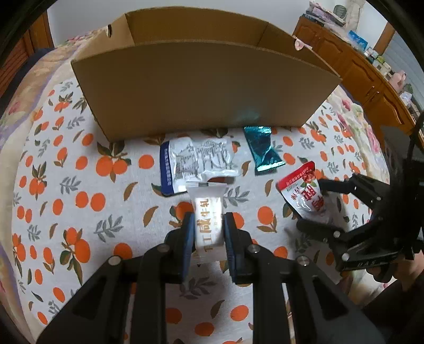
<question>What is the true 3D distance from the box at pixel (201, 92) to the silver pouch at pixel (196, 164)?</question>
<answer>roughly 2.9 inches</answer>
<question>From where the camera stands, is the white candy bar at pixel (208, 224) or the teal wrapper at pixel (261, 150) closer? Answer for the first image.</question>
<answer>the white candy bar</answer>
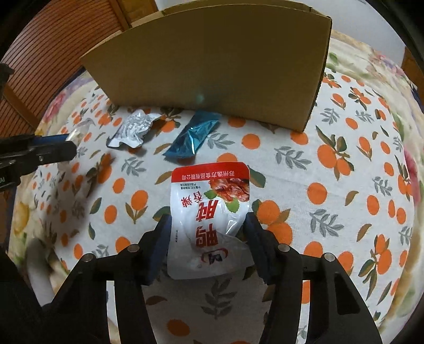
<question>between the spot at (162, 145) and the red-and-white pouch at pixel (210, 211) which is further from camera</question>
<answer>the spot at (162, 145)</answer>
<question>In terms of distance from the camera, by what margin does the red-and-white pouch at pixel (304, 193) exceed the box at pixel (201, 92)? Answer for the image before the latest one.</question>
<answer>roughly 1.7 inches</answer>
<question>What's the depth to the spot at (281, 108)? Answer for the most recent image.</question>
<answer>roughly 5.2 inches</answer>
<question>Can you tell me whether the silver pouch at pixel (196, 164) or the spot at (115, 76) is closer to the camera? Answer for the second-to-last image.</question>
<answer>the spot at (115, 76)</answer>
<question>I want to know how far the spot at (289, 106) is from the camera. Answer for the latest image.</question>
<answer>roughly 5.0 inches</answer>
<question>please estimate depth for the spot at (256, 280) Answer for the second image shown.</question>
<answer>roughly 4.1 inches</answer>
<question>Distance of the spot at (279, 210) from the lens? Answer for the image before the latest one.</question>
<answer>roughly 7.2 inches</answer>
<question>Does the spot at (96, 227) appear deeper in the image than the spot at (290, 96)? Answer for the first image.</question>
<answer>nope</answer>
